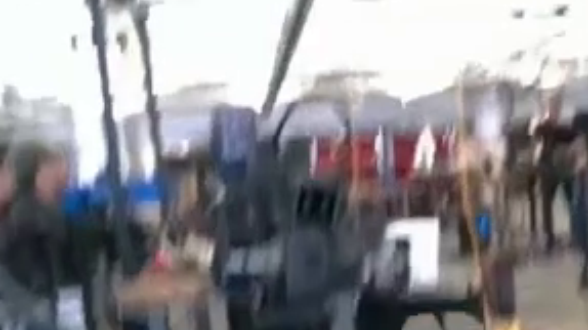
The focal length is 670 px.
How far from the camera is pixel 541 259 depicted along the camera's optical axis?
4.653m

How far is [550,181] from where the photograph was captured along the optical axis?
4711mm

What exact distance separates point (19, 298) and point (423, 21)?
175.98 inches

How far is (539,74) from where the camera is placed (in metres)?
4.759

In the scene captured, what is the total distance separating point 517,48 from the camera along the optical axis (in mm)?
4797

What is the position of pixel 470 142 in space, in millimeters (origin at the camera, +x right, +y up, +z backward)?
(1308, 165, -4833)

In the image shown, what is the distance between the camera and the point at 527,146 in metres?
4.759

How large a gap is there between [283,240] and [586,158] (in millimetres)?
4517

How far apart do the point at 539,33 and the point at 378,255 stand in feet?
14.990

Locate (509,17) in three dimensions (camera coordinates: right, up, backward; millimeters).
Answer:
(1571, 1069, -4803)

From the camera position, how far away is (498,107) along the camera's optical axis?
4811 mm

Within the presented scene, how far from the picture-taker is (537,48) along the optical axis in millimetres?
4768

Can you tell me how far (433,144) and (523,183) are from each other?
726mm

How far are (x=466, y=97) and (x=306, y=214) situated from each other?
4398mm

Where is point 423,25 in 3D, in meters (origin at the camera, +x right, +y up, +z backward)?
(0.953, 1.008, -4.886)

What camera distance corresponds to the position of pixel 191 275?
2.244 metres

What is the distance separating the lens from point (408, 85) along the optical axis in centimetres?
490.6
